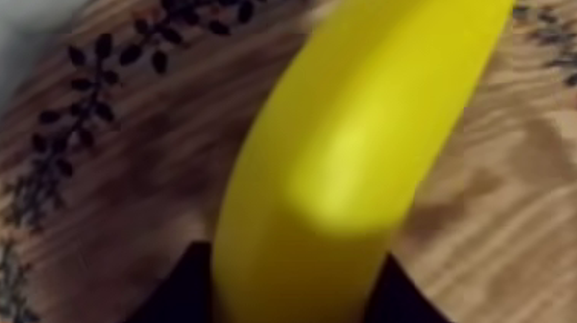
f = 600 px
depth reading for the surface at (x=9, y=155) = 19 centimetres
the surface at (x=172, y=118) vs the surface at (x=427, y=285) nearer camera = the surface at (x=172, y=118)
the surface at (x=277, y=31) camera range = 20 centimetres
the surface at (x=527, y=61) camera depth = 21 centimetres
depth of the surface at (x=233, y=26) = 19 centimetres
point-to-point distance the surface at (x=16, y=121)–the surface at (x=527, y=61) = 18 centimetres
